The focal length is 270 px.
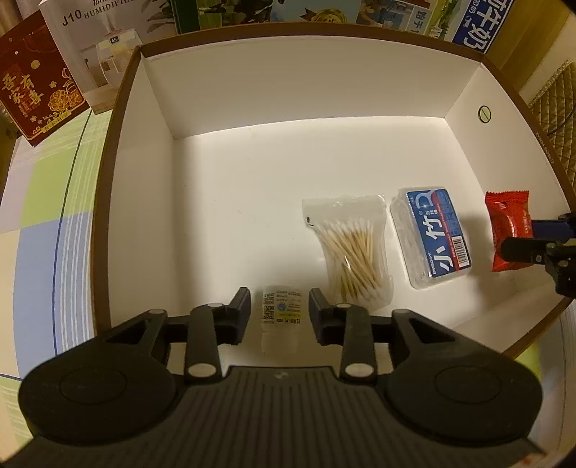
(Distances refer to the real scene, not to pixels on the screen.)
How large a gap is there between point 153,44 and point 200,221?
152 mm

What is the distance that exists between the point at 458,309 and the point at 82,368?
10.64 inches

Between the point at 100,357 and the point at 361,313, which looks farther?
the point at 361,313

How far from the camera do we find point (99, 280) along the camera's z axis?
89 mm

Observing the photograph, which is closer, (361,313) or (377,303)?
(361,313)

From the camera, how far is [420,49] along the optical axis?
18.4cm

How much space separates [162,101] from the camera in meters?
0.20

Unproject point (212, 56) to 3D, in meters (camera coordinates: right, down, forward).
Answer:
(-0.053, -0.132, 0.171)

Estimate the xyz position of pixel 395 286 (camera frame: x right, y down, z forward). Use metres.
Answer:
(0.097, 0.049, 0.209)

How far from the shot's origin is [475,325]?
19.9cm

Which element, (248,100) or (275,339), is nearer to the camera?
(275,339)

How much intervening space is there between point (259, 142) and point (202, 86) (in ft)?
0.26

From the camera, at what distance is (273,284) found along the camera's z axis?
206 mm

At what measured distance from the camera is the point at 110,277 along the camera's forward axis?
0.10 meters

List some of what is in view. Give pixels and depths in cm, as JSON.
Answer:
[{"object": "small white bottle", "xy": [280, 324], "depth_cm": 17.4}, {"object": "white humidifier box", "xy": [90, 47], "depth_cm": 17.6}]

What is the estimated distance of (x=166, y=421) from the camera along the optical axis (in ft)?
0.13

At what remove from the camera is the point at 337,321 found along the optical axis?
10.0 cm

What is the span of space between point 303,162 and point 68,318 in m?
0.27
